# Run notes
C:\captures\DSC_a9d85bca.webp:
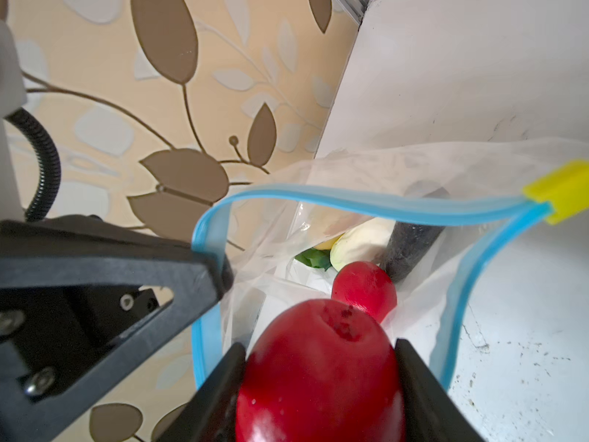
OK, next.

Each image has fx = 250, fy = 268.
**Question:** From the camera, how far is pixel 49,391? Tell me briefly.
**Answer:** Maybe 3.6 in.

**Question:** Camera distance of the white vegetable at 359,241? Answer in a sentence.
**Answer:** It's about 10.7 in away.

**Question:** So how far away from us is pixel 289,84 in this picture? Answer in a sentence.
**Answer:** Pixel 289,84 sits about 19.4 in away.

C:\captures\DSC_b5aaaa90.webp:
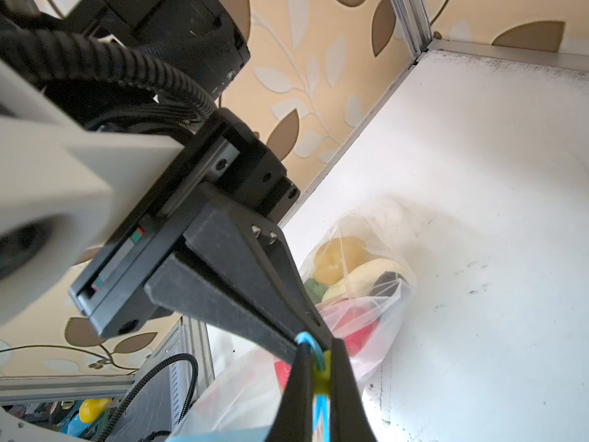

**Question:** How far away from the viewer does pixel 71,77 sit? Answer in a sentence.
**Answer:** Pixel 71,77 sits about 2.6 in away.

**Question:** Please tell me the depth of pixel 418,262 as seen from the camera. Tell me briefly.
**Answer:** Approximately 12.4 in.

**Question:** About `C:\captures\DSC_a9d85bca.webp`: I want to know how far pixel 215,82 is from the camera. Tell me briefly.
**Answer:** 16.9 in.

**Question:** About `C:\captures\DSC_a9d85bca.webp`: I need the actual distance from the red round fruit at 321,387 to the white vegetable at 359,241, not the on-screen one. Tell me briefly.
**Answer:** Approximately 8.4 in.

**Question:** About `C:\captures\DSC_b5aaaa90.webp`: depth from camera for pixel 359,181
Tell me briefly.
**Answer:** Roughly 17.0 in from the viewpoint.

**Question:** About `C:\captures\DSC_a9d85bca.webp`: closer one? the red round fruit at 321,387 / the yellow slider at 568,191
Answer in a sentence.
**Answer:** It's the yellow slider.

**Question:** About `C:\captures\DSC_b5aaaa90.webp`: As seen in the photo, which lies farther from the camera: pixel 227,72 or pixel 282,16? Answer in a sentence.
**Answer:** Pixel 282,16 is further away.

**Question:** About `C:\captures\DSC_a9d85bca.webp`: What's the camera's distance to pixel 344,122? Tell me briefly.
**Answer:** 16.9 in or so.

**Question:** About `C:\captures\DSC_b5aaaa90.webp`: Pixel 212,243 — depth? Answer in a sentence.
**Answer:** Pixel 212,243 sits about 4.0 in away.

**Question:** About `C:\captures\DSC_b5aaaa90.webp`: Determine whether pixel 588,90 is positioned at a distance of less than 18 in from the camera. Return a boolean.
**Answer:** True

